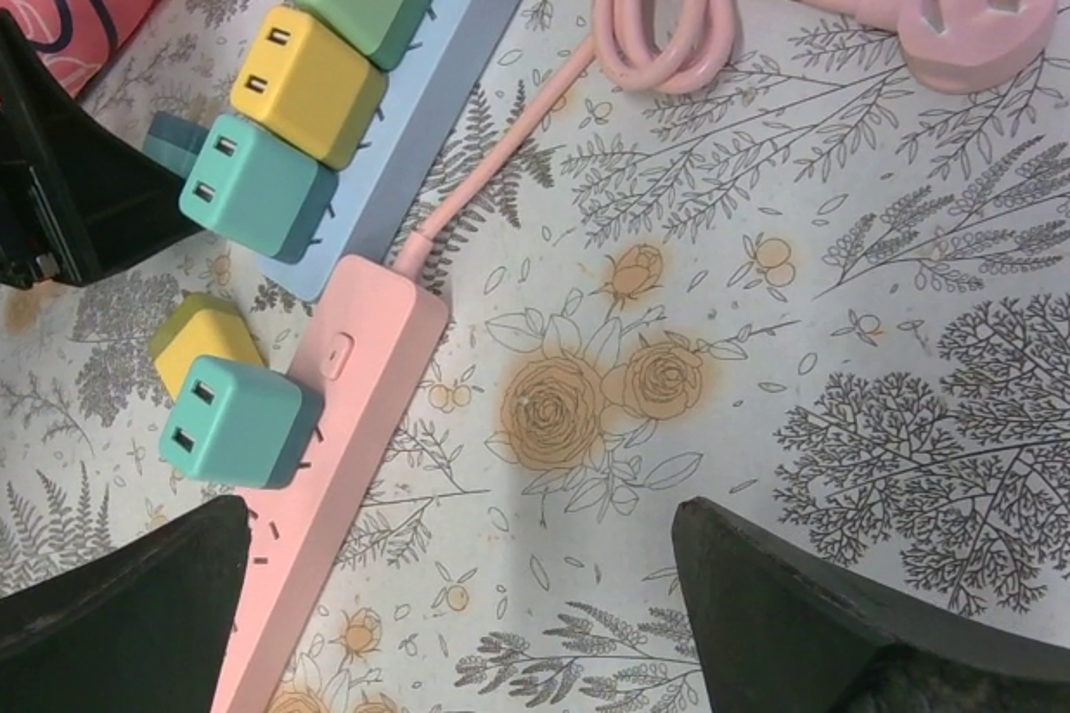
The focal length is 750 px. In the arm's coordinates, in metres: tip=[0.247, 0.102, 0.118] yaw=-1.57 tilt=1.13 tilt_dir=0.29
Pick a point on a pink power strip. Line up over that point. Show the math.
Pink power strip: at (312, 520)
Where the gripper would land: (645, 531)
Gap right in the image ≈ -0.119 m
Gap up in the image ≈ 0.006 m
Image right, in the arm's axes = (cos(yaw), sin(yaw)) = (cos(-1.57), sin(-1.57)) = (0.001, -1.000)
Image up, in the arm's axes = (-sin(yaw), cos(yaw)) = (1.000, 0.001)
Move = gap right × image right + gap up × image up = -0.119 × (0.001, -1.000) + 0.006 × (1.000, 0.001) = (0.006, 0.119) m
Goal = tip + move = (0.247, 0.102) + (0.006, 0.119) = (0.253, 0.221) m
Length of the move = √(0.006² + 0.119²) = 0.119 m
Lined up before the move (within 0.02 m)? 0.119 ≥ 0.02, so no
